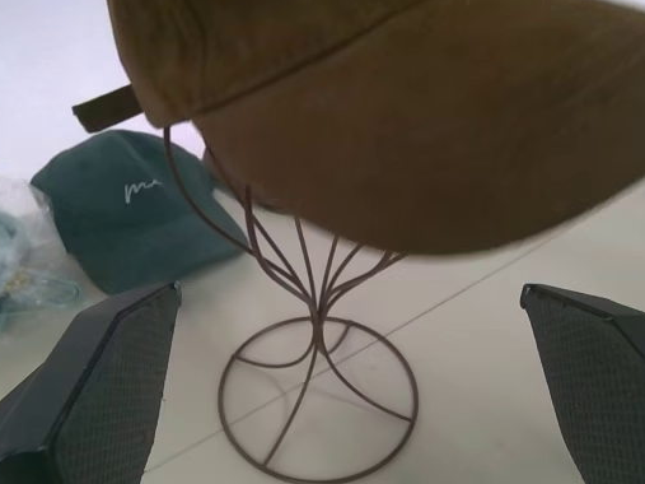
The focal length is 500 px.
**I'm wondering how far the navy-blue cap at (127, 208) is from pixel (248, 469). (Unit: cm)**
Approximately 28.9 centimetres.

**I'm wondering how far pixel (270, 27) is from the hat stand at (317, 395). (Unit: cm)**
Approximately 30.9 centimetres.

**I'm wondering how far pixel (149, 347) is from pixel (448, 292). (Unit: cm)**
Approximately 42.1 centimetres.

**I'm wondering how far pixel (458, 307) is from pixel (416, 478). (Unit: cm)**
Approximately 17.3 centimetres.

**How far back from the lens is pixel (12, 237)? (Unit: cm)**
It's roughly 46.0 centimetres from the lens.

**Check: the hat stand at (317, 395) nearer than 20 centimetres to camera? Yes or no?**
no

